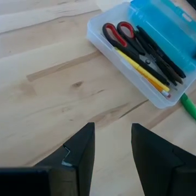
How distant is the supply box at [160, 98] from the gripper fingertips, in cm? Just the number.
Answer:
22.6
